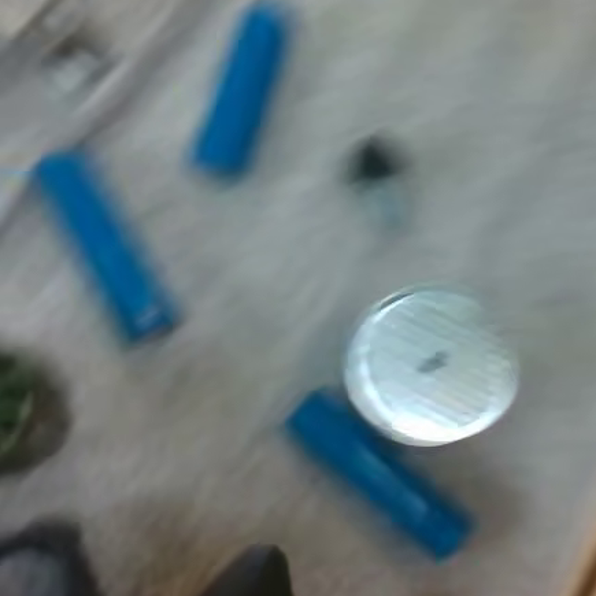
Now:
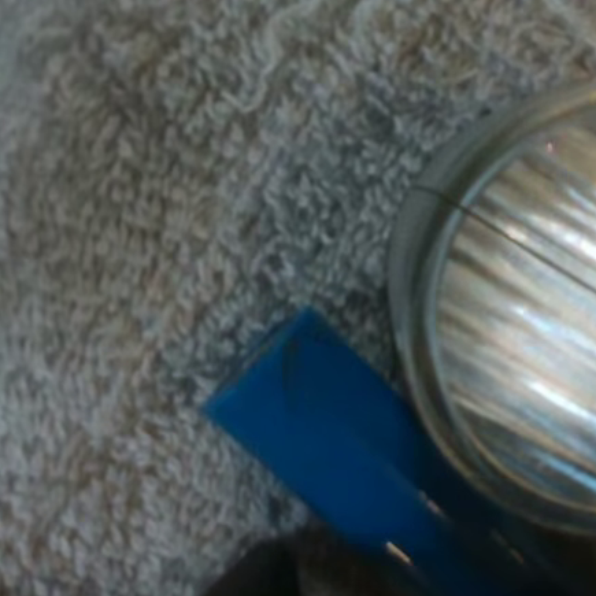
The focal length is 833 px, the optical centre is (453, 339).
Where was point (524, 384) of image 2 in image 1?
[413, 375]
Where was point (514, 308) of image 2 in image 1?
[407, 347]
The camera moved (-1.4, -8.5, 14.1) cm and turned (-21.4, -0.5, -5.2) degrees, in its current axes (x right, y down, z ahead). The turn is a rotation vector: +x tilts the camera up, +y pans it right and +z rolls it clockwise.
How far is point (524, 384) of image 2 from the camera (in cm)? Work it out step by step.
Match in image 1: (413, 375)
Lens distortion: small
Corrected for the turn = (413, 375) rotated by (21.4, 0.5, 5.2) degrees = (430, 50)
Shift in y = 50 - 384 = -334 px
Pixels from centre = 50 - 339 = -289 px
Depth = (focal length · move down - pixels from centre · move ahead) / shift = (833 · (-8.5) - (-289) · 14.1) / (-334) = (-7080.5 - (-4074.9)) / (-334) = -3005.6 / (-334) = 9.0 cm
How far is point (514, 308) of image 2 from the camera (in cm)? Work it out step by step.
Match in image 1: (407, 347)
Lens distortion: small
Corrected for the turn = (407, 347) rotated by (21.4, 0.5, 5.2) degrees = (426, 18)
Shift in y = 18 - 308 = -290 px
Pixels from centre = 18 - 339 = -321 px
Depth = (focal length · move down - pixels from centre · move ahead) / shift = (833 · (-8.5) - (-321) · 14.1) / (-290) = (-7080.5 - (-4526.1)) / (-290) = -2554.4 / (-290) = 8.8 cm
